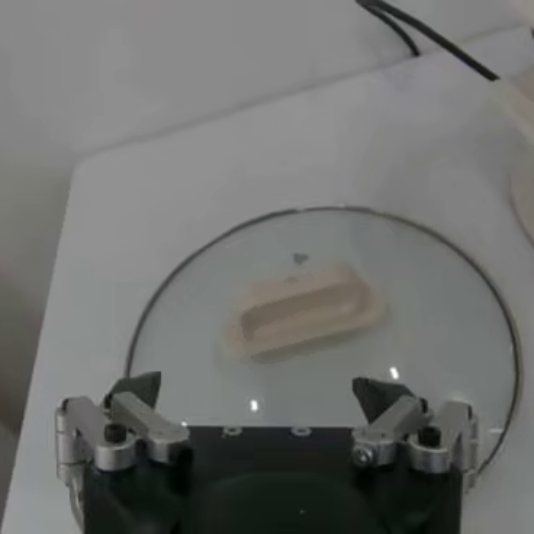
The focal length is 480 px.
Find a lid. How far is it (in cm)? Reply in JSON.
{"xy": [328, 295], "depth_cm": 30.7}
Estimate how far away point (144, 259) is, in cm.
45.7
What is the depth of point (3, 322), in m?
0.759
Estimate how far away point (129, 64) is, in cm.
52.7
